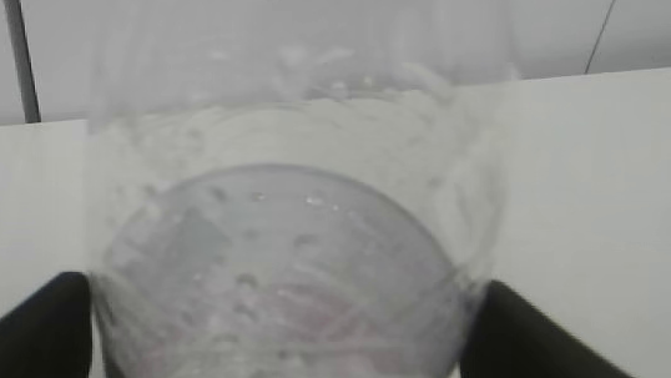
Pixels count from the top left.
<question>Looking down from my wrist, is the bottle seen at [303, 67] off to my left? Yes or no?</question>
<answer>No.</answer>
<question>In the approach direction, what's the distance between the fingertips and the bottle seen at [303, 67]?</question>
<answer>Approx. 27.8 cm.</answer>
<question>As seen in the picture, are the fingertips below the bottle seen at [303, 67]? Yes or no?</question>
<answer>Yes.</answer>
